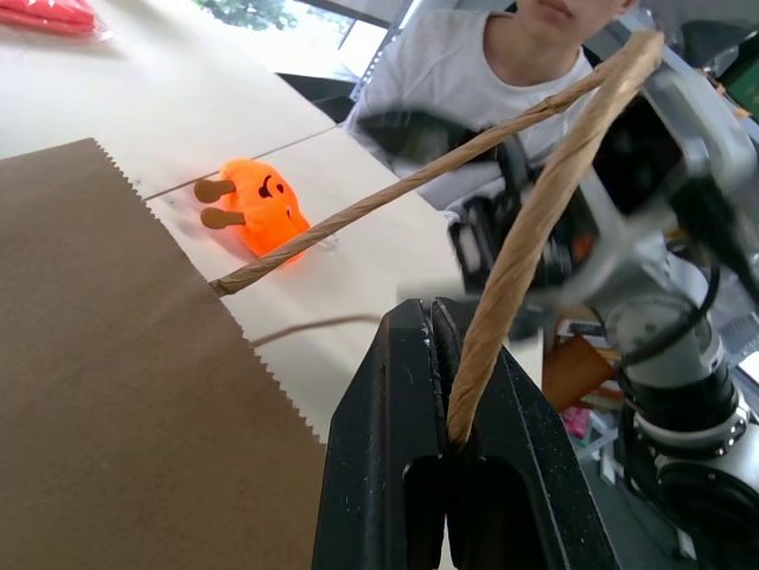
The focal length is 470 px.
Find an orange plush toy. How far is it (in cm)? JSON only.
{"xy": [259, 202], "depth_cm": 36.3}
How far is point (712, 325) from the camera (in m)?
0.27
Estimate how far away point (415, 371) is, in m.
0.07
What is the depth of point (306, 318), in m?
0.37
